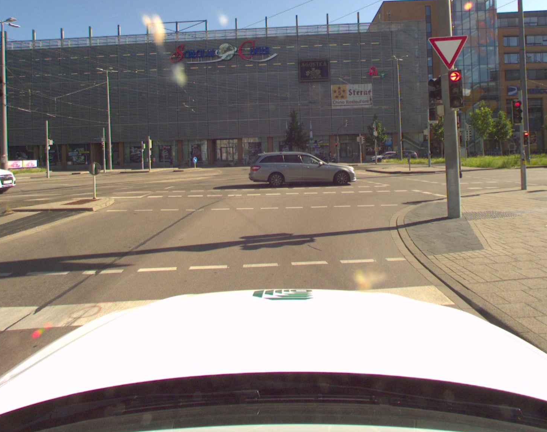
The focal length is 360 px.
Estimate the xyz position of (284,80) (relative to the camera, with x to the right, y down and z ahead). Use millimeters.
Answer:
(1930, -22886, 59620)

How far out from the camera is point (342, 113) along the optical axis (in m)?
60.1

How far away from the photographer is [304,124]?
199 ft

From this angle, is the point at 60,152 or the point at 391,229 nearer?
the point at 391,229

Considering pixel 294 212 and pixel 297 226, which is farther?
pixel 294 212

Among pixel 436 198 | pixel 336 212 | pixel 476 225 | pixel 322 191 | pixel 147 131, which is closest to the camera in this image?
pixel 476 225

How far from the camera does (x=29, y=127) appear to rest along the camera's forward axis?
211ft

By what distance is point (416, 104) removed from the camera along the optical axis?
60979mm

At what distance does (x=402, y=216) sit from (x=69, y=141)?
69065mm

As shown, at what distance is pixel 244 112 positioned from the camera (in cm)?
6102

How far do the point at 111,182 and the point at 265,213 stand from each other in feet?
50.2

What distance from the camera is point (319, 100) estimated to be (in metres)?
59.8

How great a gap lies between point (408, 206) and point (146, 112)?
60.7m

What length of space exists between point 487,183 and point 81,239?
50.3 ft

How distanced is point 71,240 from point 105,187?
11.8 metres

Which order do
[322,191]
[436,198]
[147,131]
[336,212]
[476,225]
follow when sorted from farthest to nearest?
[147,131] > [322,191] > [436,198] > [336,212] > [476,225]

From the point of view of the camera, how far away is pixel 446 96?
210 feet

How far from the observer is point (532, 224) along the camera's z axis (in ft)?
22.1

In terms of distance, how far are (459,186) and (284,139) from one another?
40500 millimetres

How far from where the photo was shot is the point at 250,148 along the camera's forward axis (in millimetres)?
62598

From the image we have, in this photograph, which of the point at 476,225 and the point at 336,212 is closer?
the point at 476,225

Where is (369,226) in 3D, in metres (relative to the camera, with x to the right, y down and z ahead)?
(2.00, 0.19, 7.68)

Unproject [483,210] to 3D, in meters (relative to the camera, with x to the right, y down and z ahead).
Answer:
(4.94, -0.14, 8.62)
